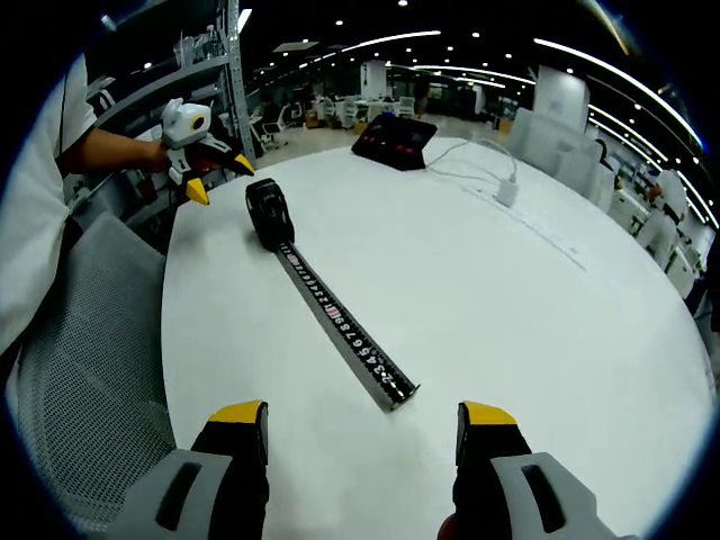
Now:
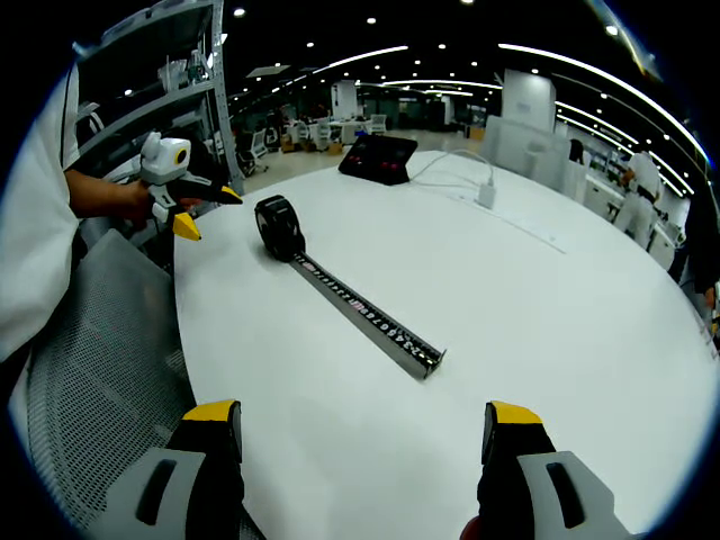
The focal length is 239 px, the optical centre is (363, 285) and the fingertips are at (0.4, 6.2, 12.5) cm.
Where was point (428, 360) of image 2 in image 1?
[398, 391]
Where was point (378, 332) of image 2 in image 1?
[349, 349]
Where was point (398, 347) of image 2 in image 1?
[368, 371]
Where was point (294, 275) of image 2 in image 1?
[276, 267]
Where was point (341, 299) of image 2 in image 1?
[317, 303]
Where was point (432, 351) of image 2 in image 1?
[405, 381]
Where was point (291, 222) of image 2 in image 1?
[278, 209]
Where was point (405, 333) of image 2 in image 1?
[379, 354]
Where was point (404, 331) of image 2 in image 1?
[378, 352]
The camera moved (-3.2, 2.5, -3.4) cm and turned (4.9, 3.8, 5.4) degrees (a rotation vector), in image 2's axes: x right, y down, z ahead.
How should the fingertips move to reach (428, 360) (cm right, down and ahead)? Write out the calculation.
Match in image 1: (398, 391)
Lens distortion: small
Corrected for the turn = (398, 391) rotated by (-4.9, -3.8, -5.4) degrees = (394, 412)
Shift in y = 412 - 360 = 52 px
Pixels from centre = 412 - 285 = 127 px
Depth = (focal length * move down - pixels from centre * move ahead) / shift = (239 * 2.5 - 127 * (-3.4)) / 52 = (597.5 - (-431.8)) / 52 = 1029.3 / 52 = 19.8 cm
Right of the camera ≈ 5.7 cm
Down from the camera ≈ 6.6 cm
Offset = (right, down, depth) - fingertips = (5.7, 6.6, 19.8) - (0.4, 6.2, 12.5) = (5.3, 0.4, 7.3) cm
Is that point where the fingertips would close? no
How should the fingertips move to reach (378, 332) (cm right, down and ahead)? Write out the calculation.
Match in image 1: (349, 349)
Lens distortion: small
Corrected for the turn = (349, 349) rotated by (-4.9, -3.8, -5.4) degrees = (340, 374)
Shift in y = 374 - 332 = 42 px
Pixels from centre = 374 - 285 = 89 px
Depth = (focal length * move down - pixels from centre * move ahead) / shift = (239 * 2.5 - 89 * (-3.4)) / 42 = (597.5 - (-302.6)) / 42 = 900.1 / 42 = 21.4 cm
Right of the camera = (x - centre x) * depth / focal length = (378 - 363) * 21.4 / 239 = 1.3 cm
Down from the camera = (y - centre y) * depth / focal length = (332 - 285) * 21.4 / 239 = 4.2 cm
Offset = (right, down, depth) - fingertips = (1.3, 4.2, 21.4) - (0.4, 6.2, 12.5) = (0.9, -2.0, 8.9) cm
Is that point where the fingertips would close? no
